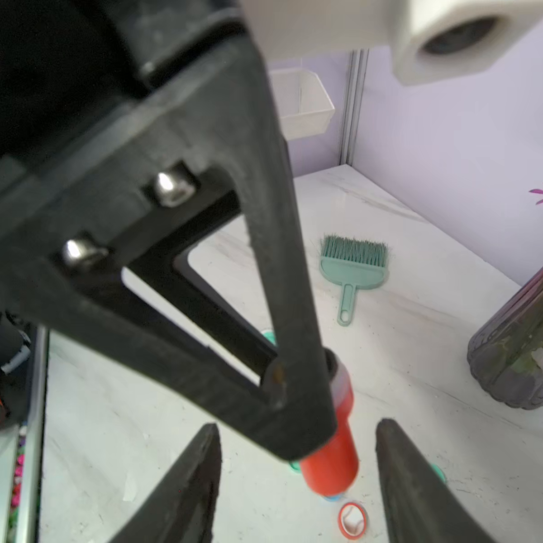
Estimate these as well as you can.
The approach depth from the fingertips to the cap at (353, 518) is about 99 mm.
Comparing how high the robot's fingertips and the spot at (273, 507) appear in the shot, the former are higher.
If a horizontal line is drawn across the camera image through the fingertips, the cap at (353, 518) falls below it.
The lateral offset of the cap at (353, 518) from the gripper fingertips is 54 mm to the right.
